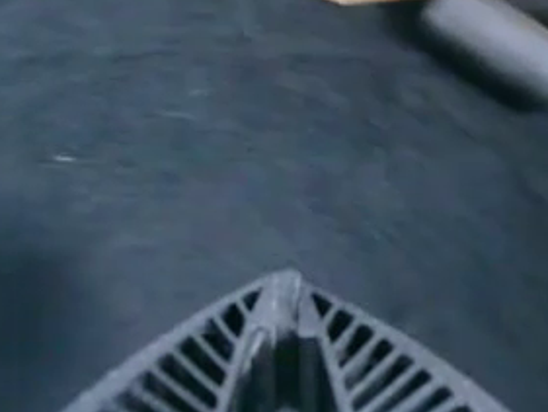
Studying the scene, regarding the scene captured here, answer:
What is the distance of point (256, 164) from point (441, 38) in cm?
5.4

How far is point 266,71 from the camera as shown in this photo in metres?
0.206

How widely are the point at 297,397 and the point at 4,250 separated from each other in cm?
8.4

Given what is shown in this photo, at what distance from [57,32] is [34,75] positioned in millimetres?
12

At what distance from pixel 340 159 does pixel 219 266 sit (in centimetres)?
3.7

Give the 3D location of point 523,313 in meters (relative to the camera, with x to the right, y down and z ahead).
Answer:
(0.054, 0.023, 0.189)

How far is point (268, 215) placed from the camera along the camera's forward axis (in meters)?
0.192

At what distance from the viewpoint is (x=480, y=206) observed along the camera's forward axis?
7.76 inches

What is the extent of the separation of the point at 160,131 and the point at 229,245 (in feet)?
0.099

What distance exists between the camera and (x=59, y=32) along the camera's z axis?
0.207 meters

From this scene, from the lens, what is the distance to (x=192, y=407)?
0.104m

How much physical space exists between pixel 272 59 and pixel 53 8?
0.051 m

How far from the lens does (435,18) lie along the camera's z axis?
20.5cm

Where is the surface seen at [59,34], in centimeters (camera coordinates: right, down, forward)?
(-4.8, -3.9, 20.6)

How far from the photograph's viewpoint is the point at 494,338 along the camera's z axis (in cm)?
18.7

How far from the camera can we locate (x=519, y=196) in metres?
0.199

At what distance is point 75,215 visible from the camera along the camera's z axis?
0.188 meters

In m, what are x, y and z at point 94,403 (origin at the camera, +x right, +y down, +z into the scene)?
(-0.019, 0.022, 0.102)
